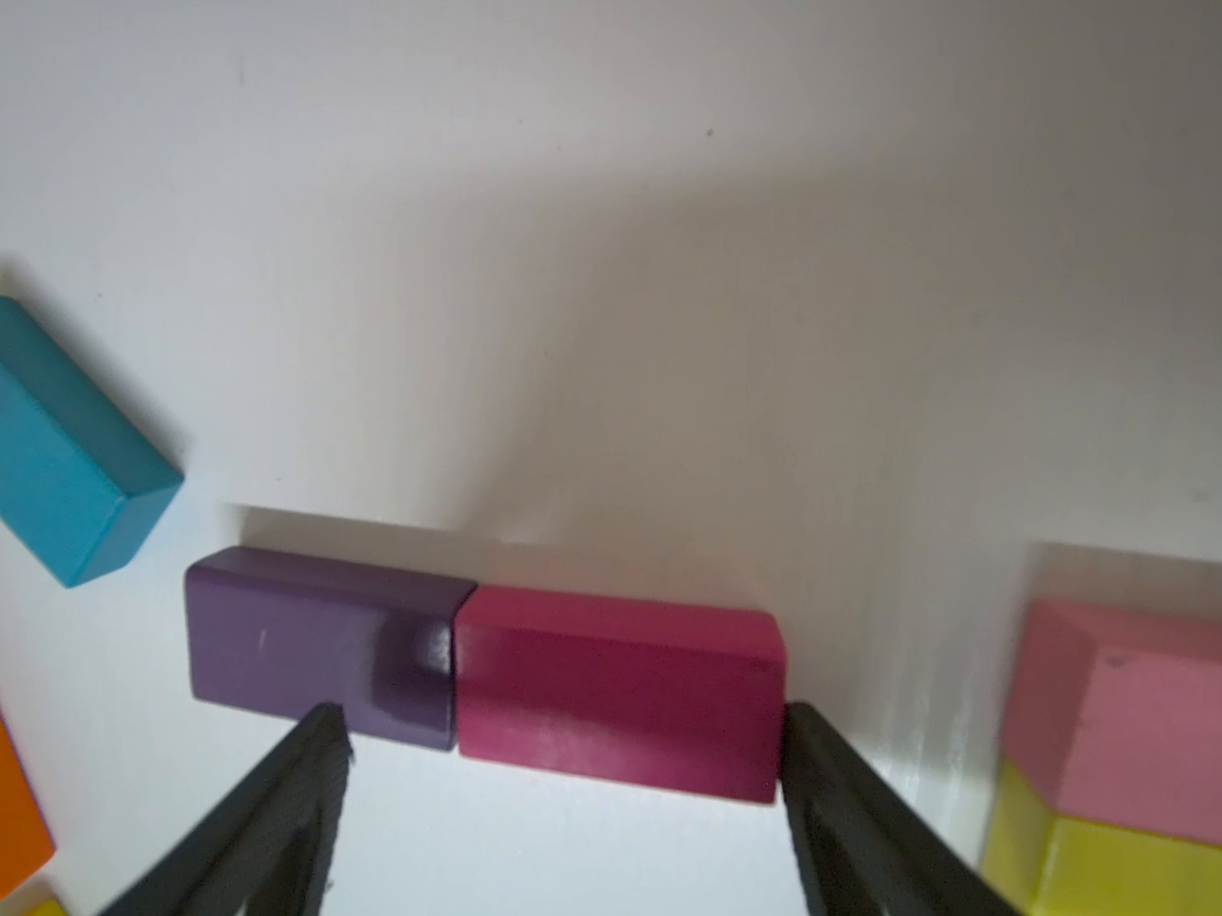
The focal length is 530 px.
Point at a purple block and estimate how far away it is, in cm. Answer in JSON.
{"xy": [306, 631], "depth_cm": 10.5}
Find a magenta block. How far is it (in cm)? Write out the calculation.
Pixel: (597, 686)
Endpoints: (456, 678), (782, 709)
Size in pixels = √((782 - 456)² + (709 - 678)²) = 327 px
Real size ≈ 5.8 cm
Distance from the camera = focal length × real size / size in pixels = 530 × 5.8 / 327 = 9.4 cm
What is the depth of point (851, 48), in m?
0.09
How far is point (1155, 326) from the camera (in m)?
0.09
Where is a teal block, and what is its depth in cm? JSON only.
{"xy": [8, 409], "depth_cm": 11.0}
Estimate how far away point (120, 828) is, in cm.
13.8
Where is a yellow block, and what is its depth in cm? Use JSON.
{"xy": [1066, 868], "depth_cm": 8.8}
